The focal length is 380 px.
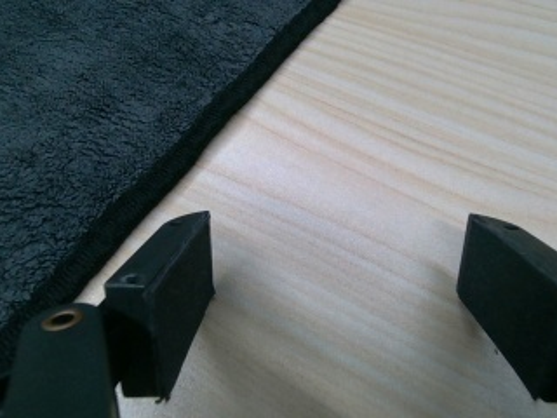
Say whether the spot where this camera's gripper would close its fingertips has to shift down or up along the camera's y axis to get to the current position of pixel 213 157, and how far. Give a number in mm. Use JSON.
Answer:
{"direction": "up", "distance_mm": 24}

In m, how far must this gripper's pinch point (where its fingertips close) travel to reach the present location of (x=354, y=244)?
0.009

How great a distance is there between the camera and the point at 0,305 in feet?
0.332

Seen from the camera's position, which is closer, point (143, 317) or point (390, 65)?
point (143, 317)

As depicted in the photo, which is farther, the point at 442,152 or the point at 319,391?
the point at 442,152

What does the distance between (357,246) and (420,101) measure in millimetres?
66

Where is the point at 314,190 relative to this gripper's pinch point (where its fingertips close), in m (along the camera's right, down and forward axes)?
(-0.003, -0.012, 0.010)

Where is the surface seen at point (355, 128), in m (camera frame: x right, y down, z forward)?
(0.028, -0.029, 0.134)

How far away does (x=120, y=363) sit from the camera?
0.066 metres

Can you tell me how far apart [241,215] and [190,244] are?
4.1 centimetres

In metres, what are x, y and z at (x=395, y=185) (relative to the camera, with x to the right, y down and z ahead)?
(0.038, -0.008, 0.121)

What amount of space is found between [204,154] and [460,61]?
0.109 meters

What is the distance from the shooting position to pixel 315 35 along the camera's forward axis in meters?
0.161

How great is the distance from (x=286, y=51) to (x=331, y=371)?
0.123 metres

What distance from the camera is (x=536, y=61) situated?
147mm

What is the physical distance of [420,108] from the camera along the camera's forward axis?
0.451 feet

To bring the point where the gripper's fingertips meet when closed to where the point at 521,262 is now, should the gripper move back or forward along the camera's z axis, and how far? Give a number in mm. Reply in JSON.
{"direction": "back", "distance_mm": 44}

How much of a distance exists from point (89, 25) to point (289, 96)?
0.092 metres

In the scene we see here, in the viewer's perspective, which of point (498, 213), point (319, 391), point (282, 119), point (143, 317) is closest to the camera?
point (143, 317)

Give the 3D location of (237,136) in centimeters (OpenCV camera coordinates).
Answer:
(-1.4, -2.6, 13.5)

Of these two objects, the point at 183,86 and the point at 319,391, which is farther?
the point at 183,86

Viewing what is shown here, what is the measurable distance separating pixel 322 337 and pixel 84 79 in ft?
0.417

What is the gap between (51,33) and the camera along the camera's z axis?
0.159 meters

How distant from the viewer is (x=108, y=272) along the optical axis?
11.1 cm

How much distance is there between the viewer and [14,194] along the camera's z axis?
4.76 inches

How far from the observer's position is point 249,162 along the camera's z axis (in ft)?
0.422

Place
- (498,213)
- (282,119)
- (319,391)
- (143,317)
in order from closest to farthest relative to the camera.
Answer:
(143,317) → (319,391) → (498,213) → (282,119)
